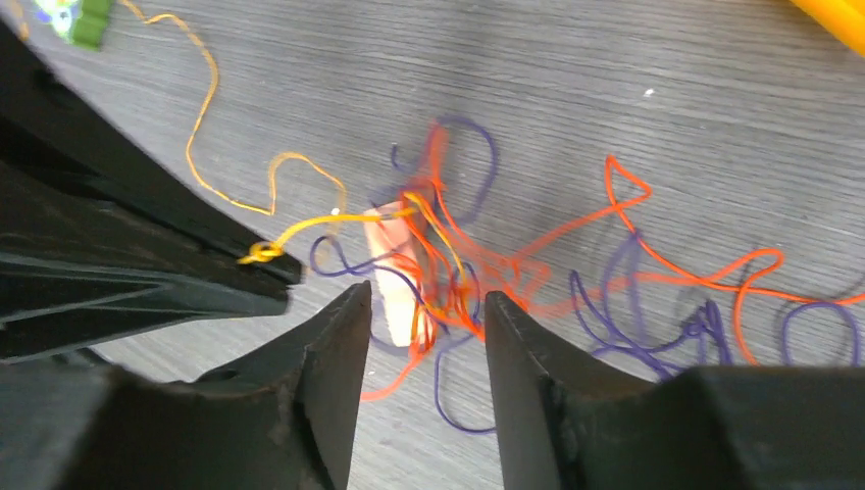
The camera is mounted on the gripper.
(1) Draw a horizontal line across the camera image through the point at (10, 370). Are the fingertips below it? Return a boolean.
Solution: False
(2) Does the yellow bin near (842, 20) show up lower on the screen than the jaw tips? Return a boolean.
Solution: False
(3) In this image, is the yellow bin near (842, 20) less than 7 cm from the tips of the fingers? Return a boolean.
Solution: False
